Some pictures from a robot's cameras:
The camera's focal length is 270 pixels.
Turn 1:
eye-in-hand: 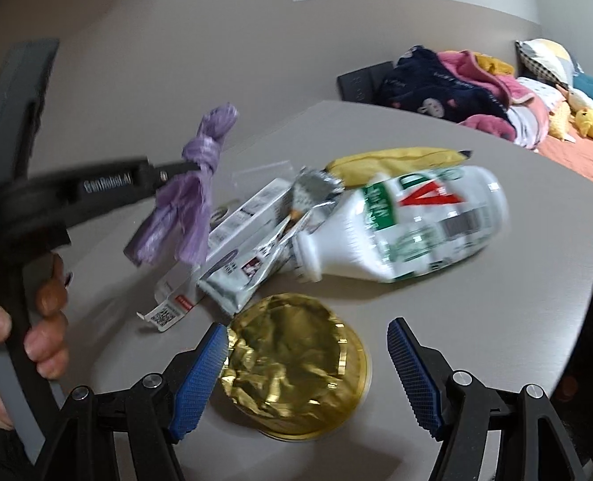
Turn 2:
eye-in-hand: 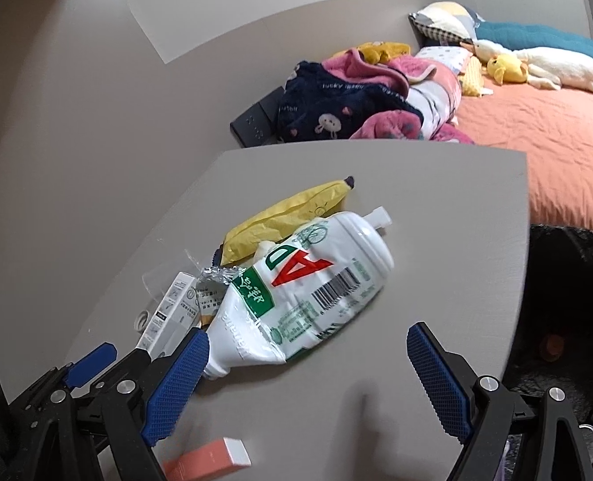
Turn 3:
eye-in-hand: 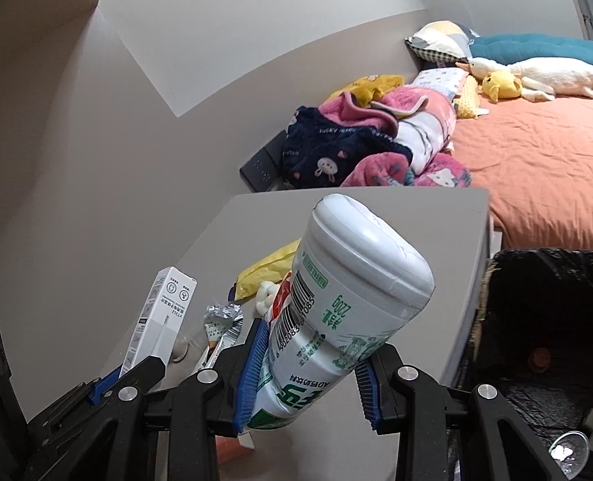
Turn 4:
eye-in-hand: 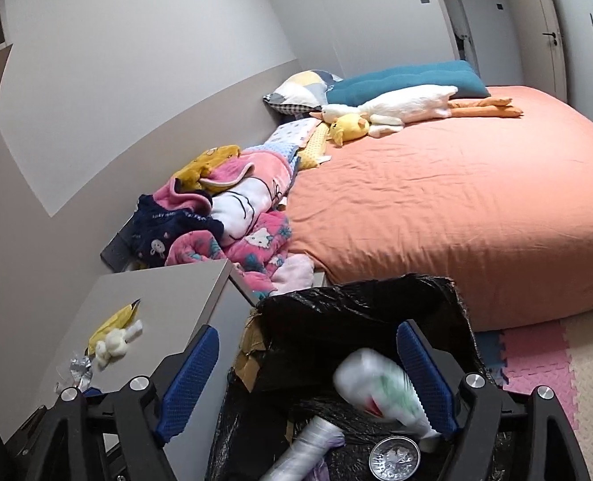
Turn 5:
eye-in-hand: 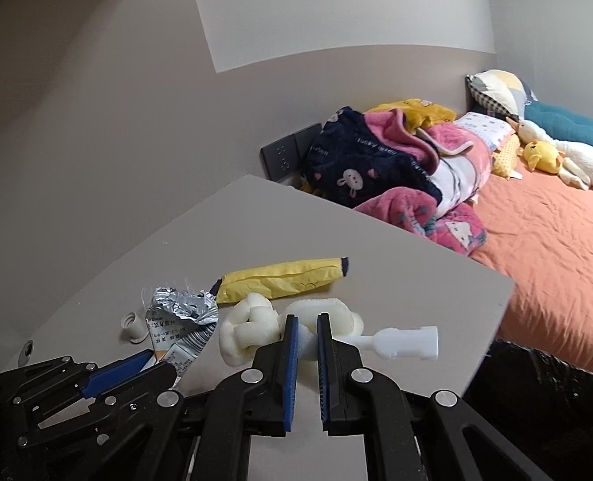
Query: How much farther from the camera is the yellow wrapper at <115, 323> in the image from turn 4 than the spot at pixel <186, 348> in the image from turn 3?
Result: 2.6 inches
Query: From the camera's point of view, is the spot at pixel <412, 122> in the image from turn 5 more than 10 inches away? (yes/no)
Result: yes
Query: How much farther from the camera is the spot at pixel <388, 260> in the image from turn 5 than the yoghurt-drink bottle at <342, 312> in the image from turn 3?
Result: 8.1 inches
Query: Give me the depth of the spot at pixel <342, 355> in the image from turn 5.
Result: ~3.6 inches
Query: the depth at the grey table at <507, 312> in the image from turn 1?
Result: ~4.8 inches
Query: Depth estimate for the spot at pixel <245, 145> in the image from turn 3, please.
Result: ~23.7 inches
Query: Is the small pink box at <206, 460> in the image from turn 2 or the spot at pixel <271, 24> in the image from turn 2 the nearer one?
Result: the small pink box at <206, 460> in the image from turn 2
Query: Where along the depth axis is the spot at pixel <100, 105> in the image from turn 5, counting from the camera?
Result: ~12.0 inches
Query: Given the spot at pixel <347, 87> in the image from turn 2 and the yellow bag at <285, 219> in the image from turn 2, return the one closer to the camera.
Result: the yellow bag at <285, 219> in the image from turn 2
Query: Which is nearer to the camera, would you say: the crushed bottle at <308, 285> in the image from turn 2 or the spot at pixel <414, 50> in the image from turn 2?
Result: the crushed bottle at <308, 285> in the image from turn 2
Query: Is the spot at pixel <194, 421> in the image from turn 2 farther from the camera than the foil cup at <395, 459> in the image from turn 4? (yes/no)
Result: no
